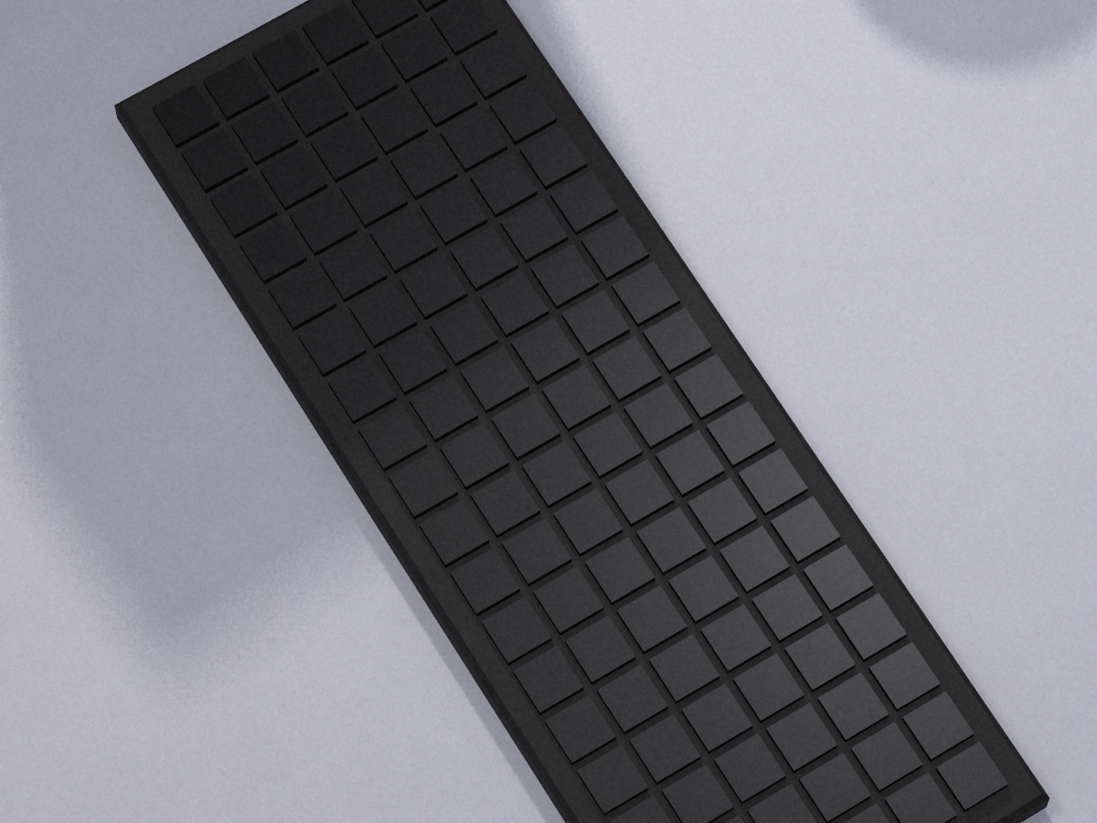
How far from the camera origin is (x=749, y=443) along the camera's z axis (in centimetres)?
135.2

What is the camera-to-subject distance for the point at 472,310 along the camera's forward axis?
4.493 feet

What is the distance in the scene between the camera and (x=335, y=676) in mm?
1342

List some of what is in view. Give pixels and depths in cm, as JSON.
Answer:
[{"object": "keyboard", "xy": [562, 430], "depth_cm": 135.7}]

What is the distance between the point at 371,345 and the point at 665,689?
14.9 cm

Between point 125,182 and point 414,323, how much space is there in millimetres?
114

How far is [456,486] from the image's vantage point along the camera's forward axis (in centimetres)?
135.0

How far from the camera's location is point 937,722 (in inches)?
51.87

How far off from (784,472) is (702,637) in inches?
2.38

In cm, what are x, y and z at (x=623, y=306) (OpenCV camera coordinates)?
(2.4, -3.4, 137.3)

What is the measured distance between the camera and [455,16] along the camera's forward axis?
55.46 inches

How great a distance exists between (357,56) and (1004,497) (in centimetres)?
25.7

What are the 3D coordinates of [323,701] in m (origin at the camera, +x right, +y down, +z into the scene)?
(-0.071, 0.091, 1.339)

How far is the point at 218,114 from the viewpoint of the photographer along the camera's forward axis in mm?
1399

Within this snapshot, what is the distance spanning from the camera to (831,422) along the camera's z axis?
4.504 feet
